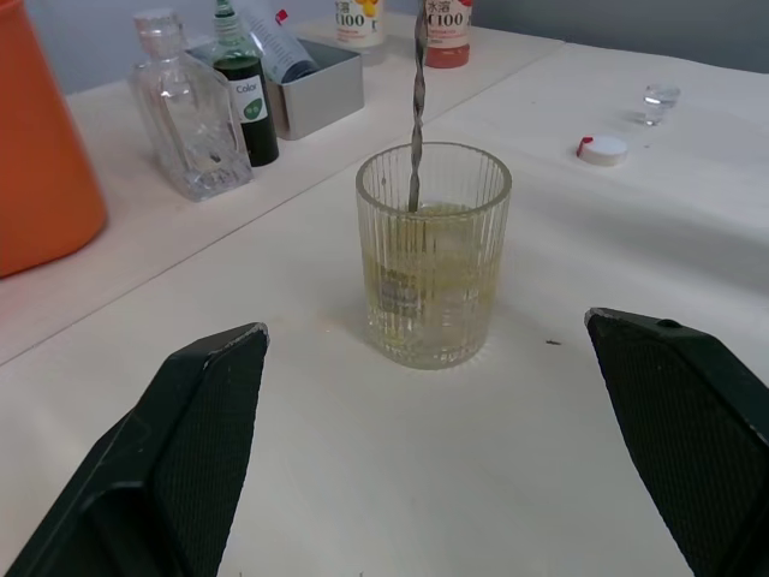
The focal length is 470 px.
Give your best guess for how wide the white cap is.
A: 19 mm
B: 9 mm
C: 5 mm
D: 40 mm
D
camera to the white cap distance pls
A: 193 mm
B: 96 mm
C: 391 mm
C
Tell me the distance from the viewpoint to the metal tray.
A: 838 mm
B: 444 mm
B
